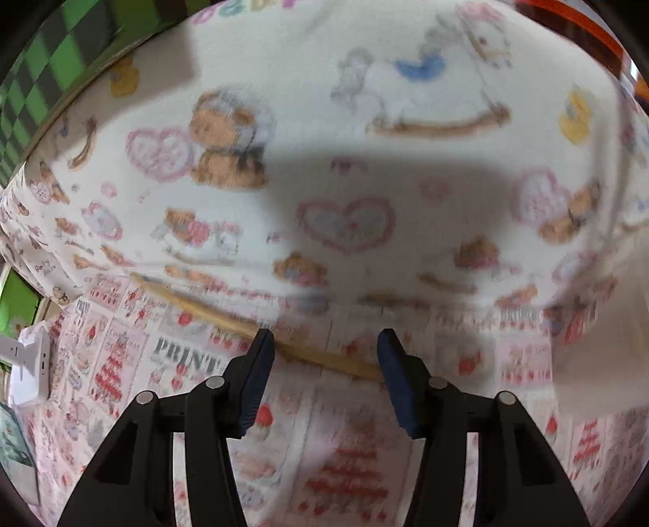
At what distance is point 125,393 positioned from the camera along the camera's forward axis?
115mm

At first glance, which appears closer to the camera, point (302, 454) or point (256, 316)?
point (302, 454)

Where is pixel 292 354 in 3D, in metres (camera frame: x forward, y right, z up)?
(0.122, -0.016, -0.043)

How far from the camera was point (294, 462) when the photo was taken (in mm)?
94

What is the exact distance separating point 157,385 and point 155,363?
1.5cm

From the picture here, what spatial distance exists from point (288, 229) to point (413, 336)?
84 mm

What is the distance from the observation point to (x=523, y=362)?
0.342ft

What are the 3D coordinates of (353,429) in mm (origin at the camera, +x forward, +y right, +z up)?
(101, 15, -76)

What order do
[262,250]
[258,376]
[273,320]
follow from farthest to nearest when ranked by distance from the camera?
[273,320] > [262,250] > [258,376]

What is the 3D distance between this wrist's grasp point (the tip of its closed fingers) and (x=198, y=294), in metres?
0.086

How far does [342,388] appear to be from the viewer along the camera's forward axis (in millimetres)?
112

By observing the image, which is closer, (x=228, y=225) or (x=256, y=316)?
(x=228, y=225)

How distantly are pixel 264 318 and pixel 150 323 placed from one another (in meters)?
0.092

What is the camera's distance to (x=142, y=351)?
132 millimetres

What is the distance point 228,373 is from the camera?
0.082 meters

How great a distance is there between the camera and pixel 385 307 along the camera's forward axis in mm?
134

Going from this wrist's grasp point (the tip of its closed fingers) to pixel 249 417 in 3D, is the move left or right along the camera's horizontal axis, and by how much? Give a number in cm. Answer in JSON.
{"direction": "left", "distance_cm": 2.5}

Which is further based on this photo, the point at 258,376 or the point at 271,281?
the point at 271,281

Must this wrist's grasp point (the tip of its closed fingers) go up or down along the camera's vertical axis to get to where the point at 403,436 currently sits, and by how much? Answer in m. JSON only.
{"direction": "down", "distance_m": 0.045}

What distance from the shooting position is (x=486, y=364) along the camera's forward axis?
0.110 metres

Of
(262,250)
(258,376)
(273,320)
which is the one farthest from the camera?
(273,320)

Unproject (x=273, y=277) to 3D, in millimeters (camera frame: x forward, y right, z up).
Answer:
(127, -26, -4)

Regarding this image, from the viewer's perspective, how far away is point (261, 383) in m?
0.093

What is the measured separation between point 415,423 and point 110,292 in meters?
0.240

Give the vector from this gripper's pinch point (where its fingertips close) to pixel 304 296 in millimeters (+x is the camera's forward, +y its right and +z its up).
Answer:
(6, -10, 20)

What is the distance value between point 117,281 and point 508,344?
29.7 centimetres

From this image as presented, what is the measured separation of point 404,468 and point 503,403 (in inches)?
2.48
